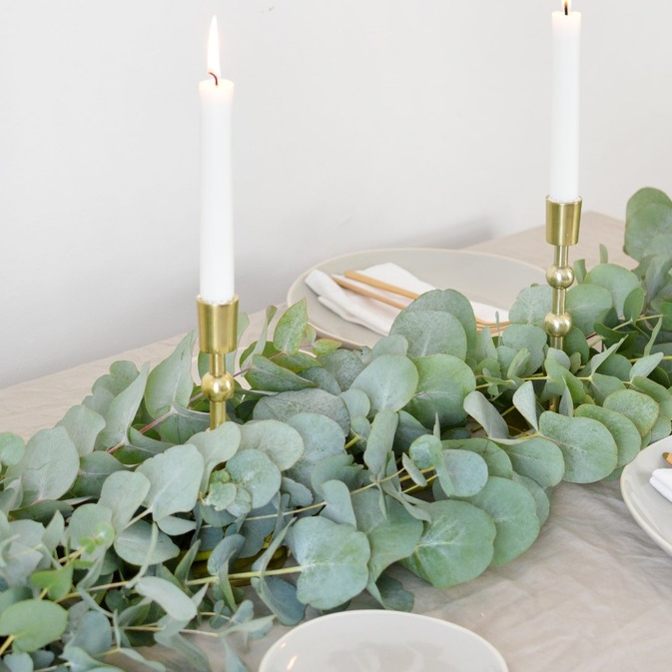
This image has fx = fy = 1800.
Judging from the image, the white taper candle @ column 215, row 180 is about 0.2 m long.
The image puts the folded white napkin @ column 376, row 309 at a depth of 1.7 m.
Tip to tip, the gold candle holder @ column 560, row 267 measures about 0.1 m.
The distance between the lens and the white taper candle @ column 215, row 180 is 1.2 m.
